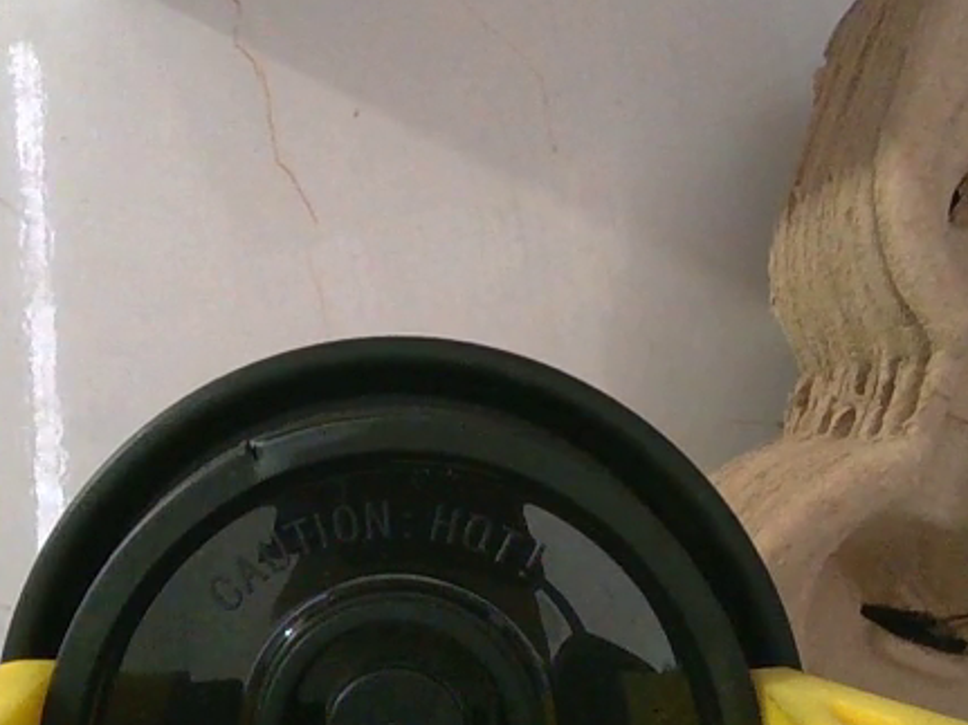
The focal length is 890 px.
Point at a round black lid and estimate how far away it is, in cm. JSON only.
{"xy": [405, 629], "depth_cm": 8.0}
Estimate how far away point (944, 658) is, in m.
0.162
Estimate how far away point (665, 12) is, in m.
0.217
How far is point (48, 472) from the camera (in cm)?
20.5
